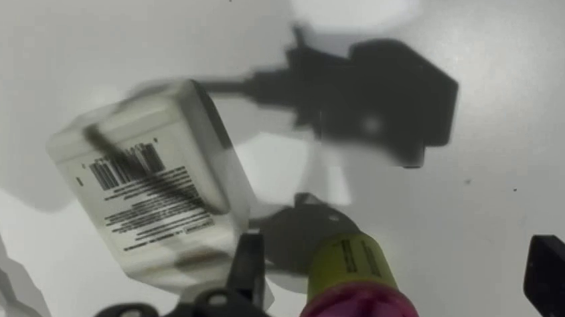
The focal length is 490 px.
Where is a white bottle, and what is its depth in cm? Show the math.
Pixel: (148, 202)
Opposite edges: (94, 225), (238, 160)
Size in pixels = √((238 − 94)² + (225 − 160)²) = 158 px
Real size ≈ 6.7 cm
Distance = focal length × real size / size in pixels = 490 × 6.7 / 158 = 20.8 cm
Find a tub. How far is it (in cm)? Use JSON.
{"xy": [350, 265], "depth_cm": 21.7}
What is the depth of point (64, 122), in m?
0.216
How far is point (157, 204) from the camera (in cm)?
19.4
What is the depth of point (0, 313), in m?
0.231
